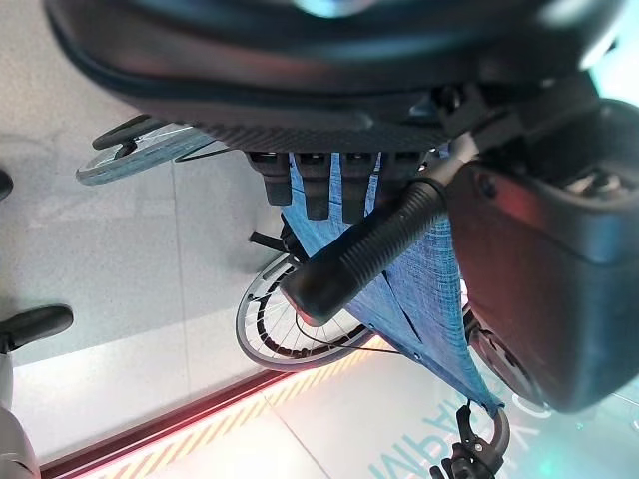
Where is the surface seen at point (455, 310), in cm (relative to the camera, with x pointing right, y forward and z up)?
(11.6, 29.0, -5.9)

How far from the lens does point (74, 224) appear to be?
2.140 ft

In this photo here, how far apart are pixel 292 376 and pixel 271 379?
9.3 centimetres

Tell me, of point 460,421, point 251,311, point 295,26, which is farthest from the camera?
point 251,311

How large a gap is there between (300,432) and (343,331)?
46.8cm

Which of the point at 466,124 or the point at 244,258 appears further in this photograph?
the point at 244,258

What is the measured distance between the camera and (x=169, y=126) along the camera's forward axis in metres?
0.415

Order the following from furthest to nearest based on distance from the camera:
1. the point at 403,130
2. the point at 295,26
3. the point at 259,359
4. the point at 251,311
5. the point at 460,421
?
the point at 251,311, the point at 259,359, the point at 460,421, the point at 403,130, the point at 295,26

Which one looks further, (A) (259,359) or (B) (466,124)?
(A) (259,359)

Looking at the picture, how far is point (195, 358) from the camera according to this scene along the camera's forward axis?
92.1cm

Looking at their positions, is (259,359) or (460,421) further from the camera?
(259,359)

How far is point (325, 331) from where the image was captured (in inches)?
28.39

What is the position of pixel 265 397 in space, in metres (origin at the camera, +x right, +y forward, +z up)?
(-0.249, 1.086, -0.533)

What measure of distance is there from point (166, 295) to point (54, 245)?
0.864 ft

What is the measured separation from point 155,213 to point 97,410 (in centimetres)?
53.5

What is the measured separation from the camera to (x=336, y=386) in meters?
1.155

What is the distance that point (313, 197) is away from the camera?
0.130 meters

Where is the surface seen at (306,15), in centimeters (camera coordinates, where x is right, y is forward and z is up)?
(-0.4, 4.3, 3.3)

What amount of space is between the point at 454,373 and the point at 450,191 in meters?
0.404

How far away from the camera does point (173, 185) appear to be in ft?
2.498

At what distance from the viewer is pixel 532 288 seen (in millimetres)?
62

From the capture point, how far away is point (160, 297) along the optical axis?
809 mm

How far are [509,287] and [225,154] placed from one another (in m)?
0.874
